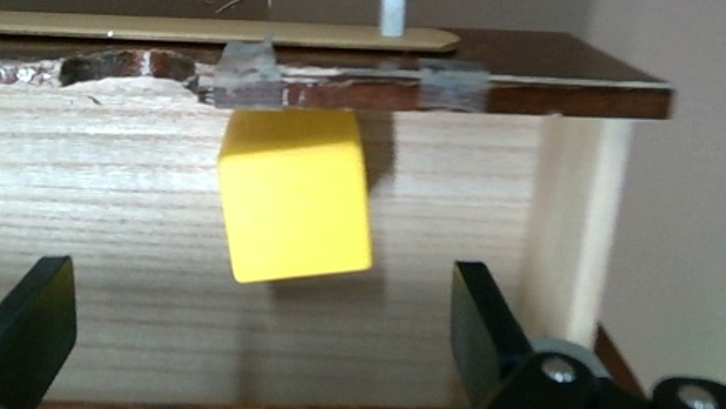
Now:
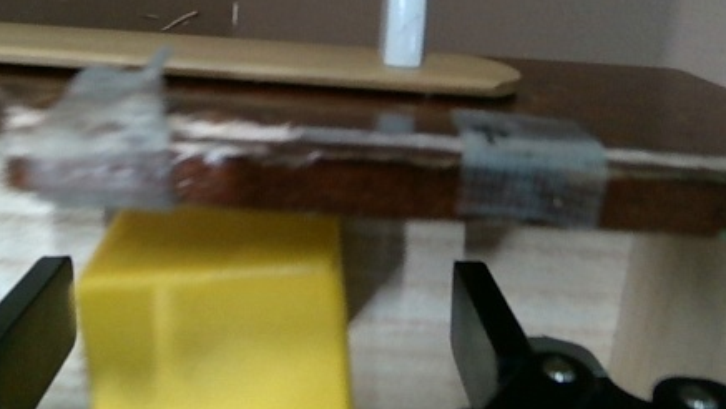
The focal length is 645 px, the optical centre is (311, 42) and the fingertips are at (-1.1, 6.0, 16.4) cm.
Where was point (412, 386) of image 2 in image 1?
[405, 237]
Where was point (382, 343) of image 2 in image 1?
[385, 210]
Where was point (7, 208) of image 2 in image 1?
[147, 131]
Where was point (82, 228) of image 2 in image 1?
[196, 142]
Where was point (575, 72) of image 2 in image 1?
[495, 35]
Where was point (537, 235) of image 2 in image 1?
[478, 137]
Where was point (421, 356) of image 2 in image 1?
[409, 217]
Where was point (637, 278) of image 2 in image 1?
[541, 163]
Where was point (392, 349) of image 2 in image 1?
[391, 214]
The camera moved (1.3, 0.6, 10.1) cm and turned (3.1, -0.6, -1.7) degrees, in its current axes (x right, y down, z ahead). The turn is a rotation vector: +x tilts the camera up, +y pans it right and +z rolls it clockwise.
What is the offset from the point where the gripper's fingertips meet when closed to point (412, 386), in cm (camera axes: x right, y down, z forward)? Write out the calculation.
Match in image 1: (405, 237)
Lens distortion: small
Without the rotation = (405, 237) rotated by (-3.1, 0.6, 1.7) degrees = (407, 279)
Parallax in y = 279 - 386 = -107 px
Pixels from centre = 279 - 42 = 237 px
Depth = (focal length * move down - pixels from centre * move ahead) / parallax = (645 * 0.6 - 237 * 10.1) / (-107) = (387 - 2393.7) / (-107) = -2006.7 / (-107) = 18.8 cm
Right of the camera = (x - centre x) * depth / focal length = (412 - 311) * 18.8 / 645 = 2.9 cm
Down from the camera = (y - centre y) * depth / focal length = (386 - 42) * 18.8 / 645 = 10.0 cm
From the fingertips = (right, down, depth) - fingertips = (2.9, 10.0, 18.8) - (-1.1, 6.0, 16.4) = (4.0, 4.0, 2.4) cm
Is that point where the fingertips would close? no
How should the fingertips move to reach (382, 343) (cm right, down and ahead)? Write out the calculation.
Match in image 1: (385, 210)
Lens distortion: small
Without the rotation = (385, 210) rotated by (-3.1, 0.6, 1.7) degrees = (387, 250)
Parallax in y = 250 - 343 = -93 px
Pixels from centre = 250 - 42 = 208 px
Depth = (focal length * move down - pixels from centre * move ahead) / parallax = (645 * 0.6 - 208 * 10.1) / (-93) = (387 - 2100.8) / (-93) = -1713.8 / (-93) = 18.4 cm
Right of the camera = (x - centre x) * depth / focal length = (382 - 311) * 18.4 / 645 = 2.0 cm
Down from the camera = (y - centre y) * depth / focal length = (343 - 42) * 18.4 / 645 = 8.6 cm
From the fingertips = (right, down, depth) - fingertips = (2.0, 8.6, 18.4) - (-1.1, 6.0, 16.4) = (3.1, 2.6, 2.0) cm
Is that point where the fingertips would close? no
